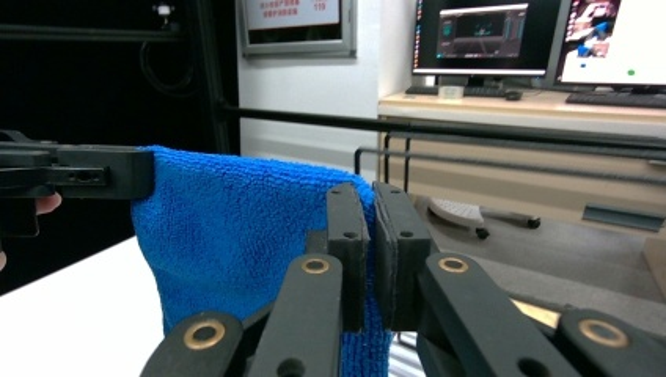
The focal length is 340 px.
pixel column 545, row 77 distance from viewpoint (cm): 149.2
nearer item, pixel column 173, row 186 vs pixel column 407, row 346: pixel column 173, row 186
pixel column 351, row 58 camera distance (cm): 147.0
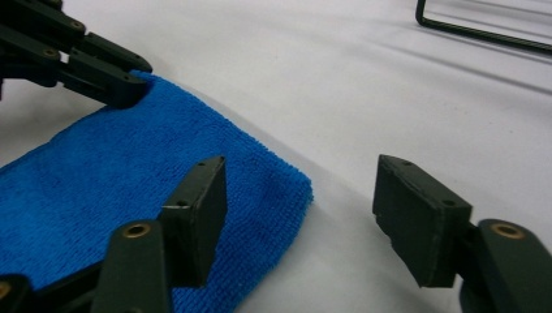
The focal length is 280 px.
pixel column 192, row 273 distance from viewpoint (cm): 6.8
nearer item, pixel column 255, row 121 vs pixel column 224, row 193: pixel column 224, row 193
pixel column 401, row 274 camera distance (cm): 10.6
